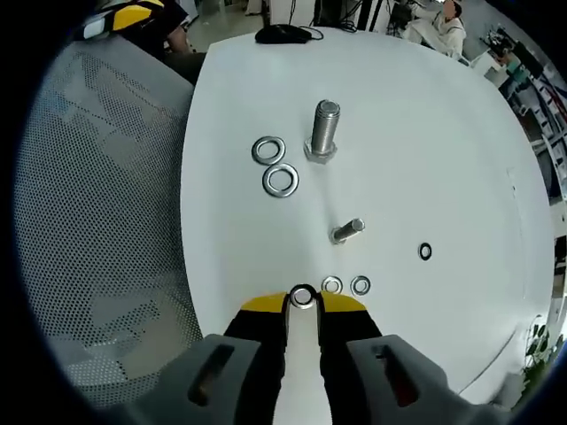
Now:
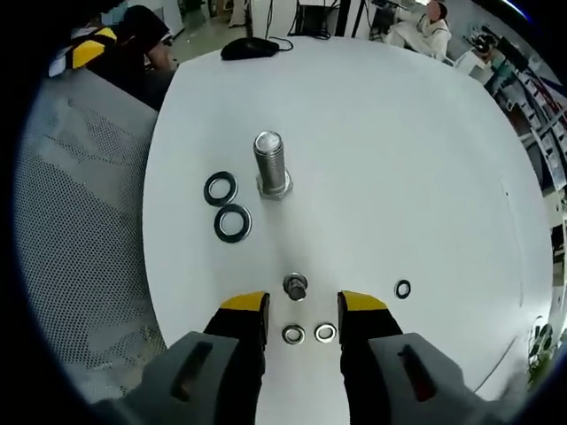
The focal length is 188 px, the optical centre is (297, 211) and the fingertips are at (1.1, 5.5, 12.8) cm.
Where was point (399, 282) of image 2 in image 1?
[421, 245]
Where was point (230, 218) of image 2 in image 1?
[278, 176]
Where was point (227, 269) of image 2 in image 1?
[273, 226]
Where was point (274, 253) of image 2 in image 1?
[319, 209]
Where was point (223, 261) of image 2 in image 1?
[270, 217]
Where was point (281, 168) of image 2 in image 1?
[332, 133]
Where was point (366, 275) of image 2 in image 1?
[395, 235]
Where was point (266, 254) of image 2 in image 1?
[312, 210]
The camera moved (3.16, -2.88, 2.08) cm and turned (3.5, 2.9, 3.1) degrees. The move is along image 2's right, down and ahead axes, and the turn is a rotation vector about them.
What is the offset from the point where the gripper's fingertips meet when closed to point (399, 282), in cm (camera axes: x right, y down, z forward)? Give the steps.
Same point in image 1: (421, 245)
Lens distortion: too large to triangulate
Depth ~ 15.2 cm
Right of the camera ~ 9.8 cm
Down from the camera ~ 6.8 cm
From the fingertips = (right, down, depth) - fingertips = (9.8, 6.8, 15.2) - (1.1, 5.5, 12.8) = (8.7, 1.3, 2.4) cm
Would the fingertips close on that exact spot? no
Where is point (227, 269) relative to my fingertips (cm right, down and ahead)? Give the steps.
Same point in image 1: (273, 226)
Lens distortion: too large to triangulate
Depth ~ 15.2 cm
Right of the camera ~ -6.2 cm
Down from the camera ~ 5.1 cm
From the fingertips = (right, down, depth) - fingertips = (-6.2, 5.1, 15.2) - (1.1, 5.5, 12.8) = (-7.3, -0.4, 2.4) cm
Would the fingertips close on that exact spot? no
